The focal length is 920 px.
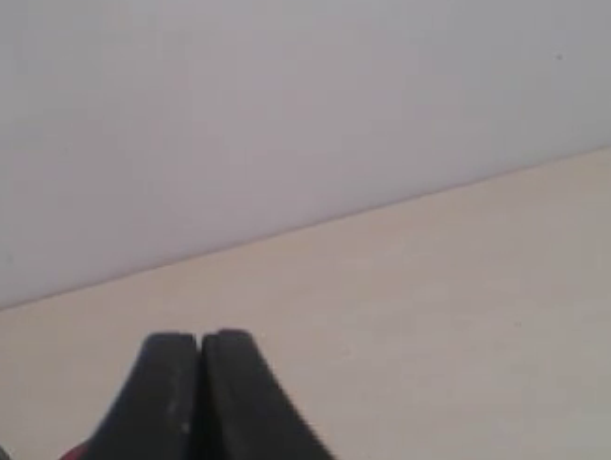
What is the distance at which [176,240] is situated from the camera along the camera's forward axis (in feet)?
2.455

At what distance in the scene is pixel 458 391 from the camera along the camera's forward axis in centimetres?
54.3

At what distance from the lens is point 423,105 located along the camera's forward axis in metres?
0.677

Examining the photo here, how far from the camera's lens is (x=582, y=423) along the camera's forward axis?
499 mm

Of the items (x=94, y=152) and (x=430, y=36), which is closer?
(x=430, y=36)

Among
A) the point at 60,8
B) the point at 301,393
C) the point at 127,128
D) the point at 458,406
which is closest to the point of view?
the point at 458,406

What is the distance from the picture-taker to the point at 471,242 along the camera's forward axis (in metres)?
0.655

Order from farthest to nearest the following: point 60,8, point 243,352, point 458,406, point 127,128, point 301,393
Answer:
point 127,128
point 60,8
point 301,393
point 458,406
point 243,352

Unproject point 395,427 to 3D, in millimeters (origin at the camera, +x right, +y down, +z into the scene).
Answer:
(48, 108, 535)

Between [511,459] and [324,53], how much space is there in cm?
29.9

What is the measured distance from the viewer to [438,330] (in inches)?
23.23

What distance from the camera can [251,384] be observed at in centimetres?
10.2

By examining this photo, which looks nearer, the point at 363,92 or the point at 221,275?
the point at 363,92

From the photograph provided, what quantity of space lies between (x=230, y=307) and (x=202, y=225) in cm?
8.8

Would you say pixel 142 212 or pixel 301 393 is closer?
pixel 301 393

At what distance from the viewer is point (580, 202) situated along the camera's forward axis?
65.2cm

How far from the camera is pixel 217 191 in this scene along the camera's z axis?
0.721 m

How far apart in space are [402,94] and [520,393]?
0.238 m

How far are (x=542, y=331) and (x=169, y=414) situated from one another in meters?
0.492

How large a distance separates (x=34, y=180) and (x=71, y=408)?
7.36 inches

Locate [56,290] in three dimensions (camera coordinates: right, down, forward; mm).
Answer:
(-212, 53, 779)

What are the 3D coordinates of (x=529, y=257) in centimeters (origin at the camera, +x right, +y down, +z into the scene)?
(14.2, 1.6, 62.2)

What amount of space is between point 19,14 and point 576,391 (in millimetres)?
434
